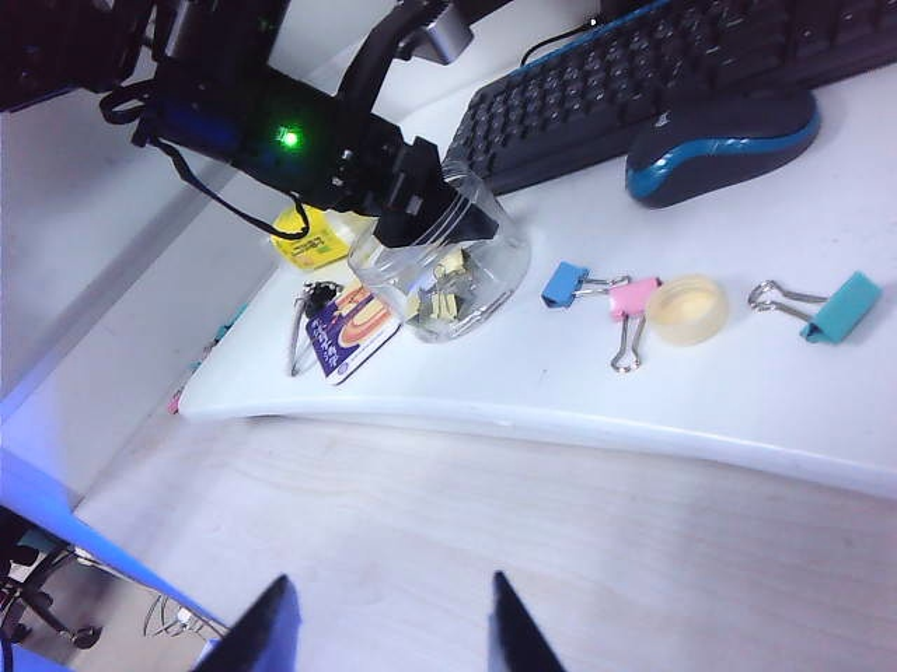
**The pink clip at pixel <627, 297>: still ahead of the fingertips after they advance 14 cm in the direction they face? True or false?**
true

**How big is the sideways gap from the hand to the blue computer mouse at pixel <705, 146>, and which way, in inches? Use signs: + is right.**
5.0

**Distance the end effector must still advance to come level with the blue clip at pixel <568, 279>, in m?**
0.254

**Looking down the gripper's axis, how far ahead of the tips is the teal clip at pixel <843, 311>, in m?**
0.138

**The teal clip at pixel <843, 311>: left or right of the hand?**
right

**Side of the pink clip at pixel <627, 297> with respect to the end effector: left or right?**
right

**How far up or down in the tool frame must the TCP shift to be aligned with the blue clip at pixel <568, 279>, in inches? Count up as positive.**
-3.0

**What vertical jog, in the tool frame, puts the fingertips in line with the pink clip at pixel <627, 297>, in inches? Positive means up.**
-2.5

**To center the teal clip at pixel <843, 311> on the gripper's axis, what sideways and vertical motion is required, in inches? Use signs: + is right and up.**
(5.6, -1.2)

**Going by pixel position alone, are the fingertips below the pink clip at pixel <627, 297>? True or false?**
true

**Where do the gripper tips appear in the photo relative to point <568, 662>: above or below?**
above

